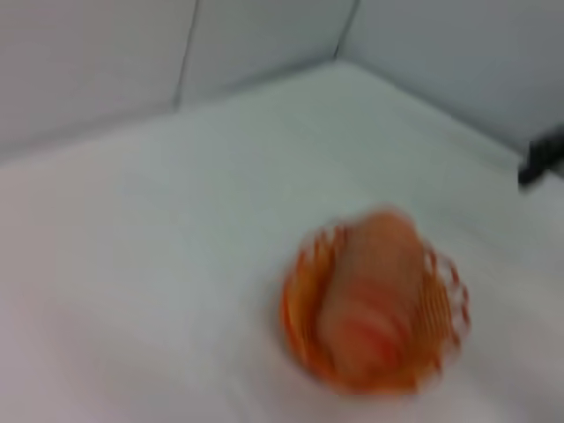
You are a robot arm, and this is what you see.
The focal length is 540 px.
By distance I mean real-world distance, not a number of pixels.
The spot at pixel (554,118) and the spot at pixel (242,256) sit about 53 cm from each other.
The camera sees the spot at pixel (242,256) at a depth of 42 cm.
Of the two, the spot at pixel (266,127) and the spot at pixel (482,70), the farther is the spot at pixel (482,70).
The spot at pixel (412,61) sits 79 cm from the camera.
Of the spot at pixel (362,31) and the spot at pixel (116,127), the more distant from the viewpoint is the spot at pixel (362,31).
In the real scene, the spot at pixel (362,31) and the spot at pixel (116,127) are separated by 46 cm, point to point.
